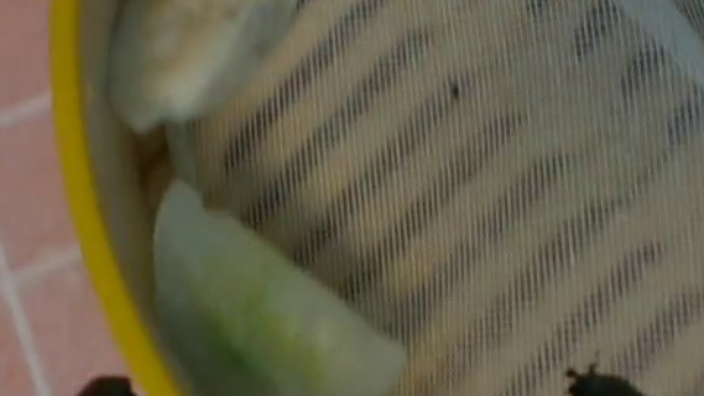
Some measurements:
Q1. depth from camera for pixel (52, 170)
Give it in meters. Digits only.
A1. 0.291

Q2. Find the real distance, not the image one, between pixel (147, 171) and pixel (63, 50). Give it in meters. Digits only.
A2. 0.037

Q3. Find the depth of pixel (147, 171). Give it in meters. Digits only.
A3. 0.253

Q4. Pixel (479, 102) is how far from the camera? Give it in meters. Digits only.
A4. 0.260

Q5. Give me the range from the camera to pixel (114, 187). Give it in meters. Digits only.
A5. 0.234

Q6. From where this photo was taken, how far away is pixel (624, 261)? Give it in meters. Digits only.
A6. 0.259

